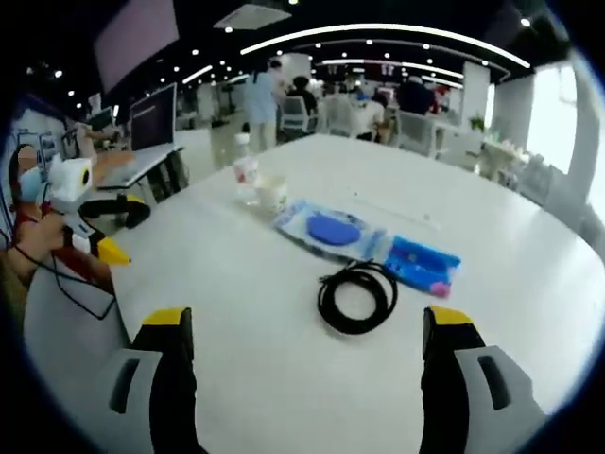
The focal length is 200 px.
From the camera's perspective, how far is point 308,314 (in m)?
0.258

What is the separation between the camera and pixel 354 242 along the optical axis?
0.362 meters

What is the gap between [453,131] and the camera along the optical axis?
1.974m

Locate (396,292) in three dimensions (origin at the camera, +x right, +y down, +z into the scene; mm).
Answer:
(128, 99, 253)

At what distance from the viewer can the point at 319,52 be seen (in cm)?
355.6

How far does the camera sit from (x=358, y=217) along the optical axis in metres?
0.435

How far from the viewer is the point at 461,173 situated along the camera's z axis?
0.668m

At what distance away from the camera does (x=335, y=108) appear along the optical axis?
2.353 m

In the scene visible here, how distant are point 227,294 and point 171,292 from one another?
11.2 cm

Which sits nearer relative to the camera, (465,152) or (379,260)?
(379,260)

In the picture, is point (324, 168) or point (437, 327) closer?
point (437, 327)

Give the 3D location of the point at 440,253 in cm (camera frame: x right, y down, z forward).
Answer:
(22.1, 5.1, 27.7)

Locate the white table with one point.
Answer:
(529, 284)

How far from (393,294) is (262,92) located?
266.6 centimetres

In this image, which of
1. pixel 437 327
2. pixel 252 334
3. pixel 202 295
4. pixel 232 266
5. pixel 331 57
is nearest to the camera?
pixel 437 327

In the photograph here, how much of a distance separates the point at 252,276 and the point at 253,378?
16.7 cm

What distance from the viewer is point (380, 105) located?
212.6 centimetres

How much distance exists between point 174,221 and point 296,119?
255.7 centimetres
